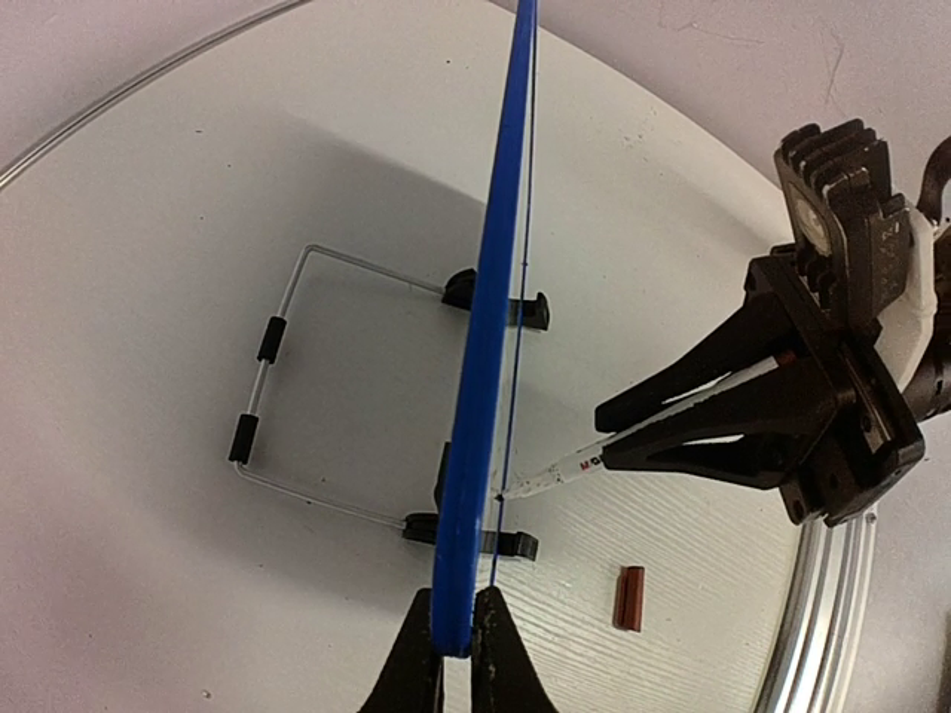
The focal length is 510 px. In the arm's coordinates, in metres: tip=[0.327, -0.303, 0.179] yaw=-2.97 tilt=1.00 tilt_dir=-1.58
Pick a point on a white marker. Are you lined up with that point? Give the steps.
White marker: pixel (586, 461)
Going straight down, the gripper lands at: (374, 608)
Error right in the picture ≈ 0.062 m
Error up in the picture ≈ 0.051 m
Picture right, in the arm's axes = (cos(yaw), sin(yaw)) = (cos(-2.97), sin(-2.97)) = (-0.985, -0.171)
Picture up, in the arm's axes = (-sin(yaw), cos(yaw)) = (0.171, -0.985)
Move = error right × picture right + error up × picture up = 0.062 × (-0.985, -0.171) + 0.051 × (0.171, -0.985) = (-0.052, -0.061) m
Goal = tip + move = (0.327, -0.303) + (-0.052, -0.061) = (0.275, -0.364) m
Length of the move = √((-0.052)² + (-0.061)²) = 0.080 m
Lined up (within 0.02 m)? 0.080 ≥ 0.02, so no
